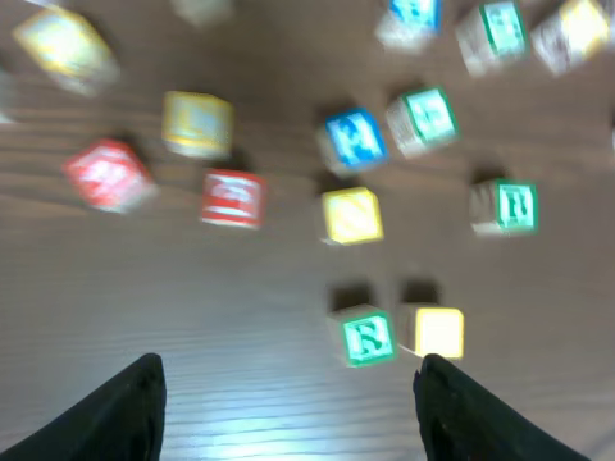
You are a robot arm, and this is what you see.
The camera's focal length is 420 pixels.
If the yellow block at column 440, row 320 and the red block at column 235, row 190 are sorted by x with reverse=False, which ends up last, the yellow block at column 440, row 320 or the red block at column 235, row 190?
the yellow block

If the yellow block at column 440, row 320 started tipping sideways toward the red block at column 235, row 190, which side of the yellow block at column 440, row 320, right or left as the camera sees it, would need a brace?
left

